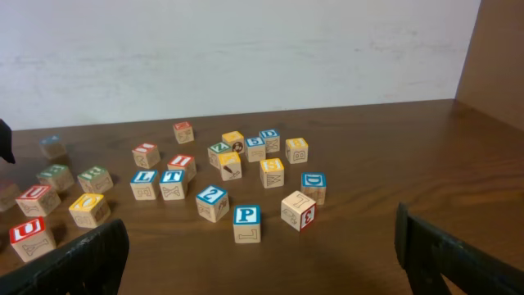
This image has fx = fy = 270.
Query: If the gripper moved sideways into the red-faced cube near (38, 201), which side of the gripper, right or left, would trail behind the contact, as the camera sees it?
Result: right
Query: Put a dot at the midpoint of the red-faced cube near (38, 201) and the pale wooden cube near (299, 205): is the red-faced cube near (38, 201) to the dot's left or right?
Result: left
